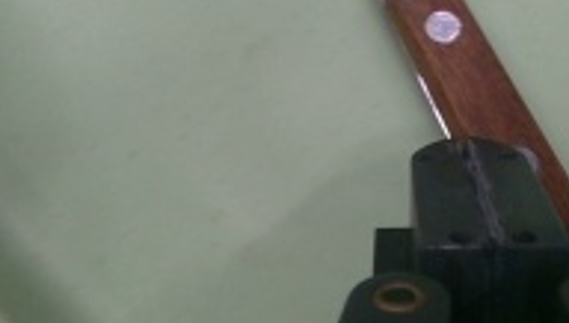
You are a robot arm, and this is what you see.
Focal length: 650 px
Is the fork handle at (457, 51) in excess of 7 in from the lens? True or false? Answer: False
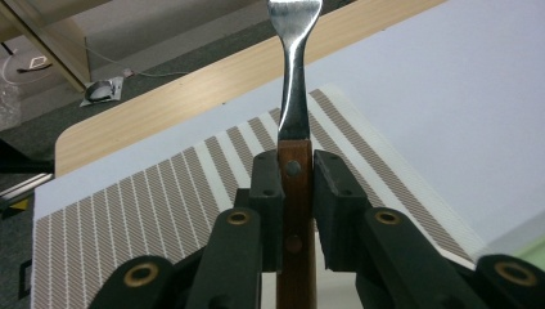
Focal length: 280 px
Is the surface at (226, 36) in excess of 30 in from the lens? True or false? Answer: True
